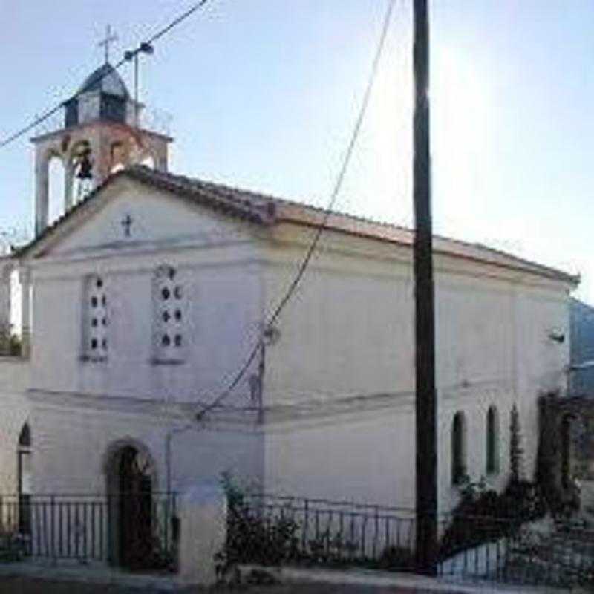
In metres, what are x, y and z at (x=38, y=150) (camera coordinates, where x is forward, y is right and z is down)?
(29.95, -7.20, -4.09)

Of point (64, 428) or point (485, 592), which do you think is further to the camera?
point (64, 428)

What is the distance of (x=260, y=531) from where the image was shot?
1351cm

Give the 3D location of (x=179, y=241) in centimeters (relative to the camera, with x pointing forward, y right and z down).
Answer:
(1823, -200, -94)

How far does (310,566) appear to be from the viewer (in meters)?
13.1

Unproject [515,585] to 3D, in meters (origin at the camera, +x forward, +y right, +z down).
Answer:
(12.65, 2.58, 3.40)

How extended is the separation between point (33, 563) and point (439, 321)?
1090 cm

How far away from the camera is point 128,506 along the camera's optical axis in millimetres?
19312

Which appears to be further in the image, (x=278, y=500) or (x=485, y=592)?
(x=278, y=500)

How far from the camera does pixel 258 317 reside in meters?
17.1

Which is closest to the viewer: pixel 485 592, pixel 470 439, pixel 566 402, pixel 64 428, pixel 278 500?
pixel 485 592

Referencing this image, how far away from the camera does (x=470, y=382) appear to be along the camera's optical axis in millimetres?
25500

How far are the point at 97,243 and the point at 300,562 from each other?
8.56 metres

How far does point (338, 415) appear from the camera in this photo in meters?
19.0

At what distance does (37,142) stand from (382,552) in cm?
1694

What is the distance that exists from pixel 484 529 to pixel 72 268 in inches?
389

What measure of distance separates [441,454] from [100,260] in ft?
29.6

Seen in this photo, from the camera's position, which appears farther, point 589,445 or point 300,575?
point 589,445

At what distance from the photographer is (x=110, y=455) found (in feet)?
63.3

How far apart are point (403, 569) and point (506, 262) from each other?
15.3m

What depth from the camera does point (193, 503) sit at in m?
12.6

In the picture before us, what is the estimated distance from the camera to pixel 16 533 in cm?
2244

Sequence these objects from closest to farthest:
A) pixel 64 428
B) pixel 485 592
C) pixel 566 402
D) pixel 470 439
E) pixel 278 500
pixel 485 592 → pixel 278 500 → pixel 64 428 → pixel 470 439 → pixel 566 402
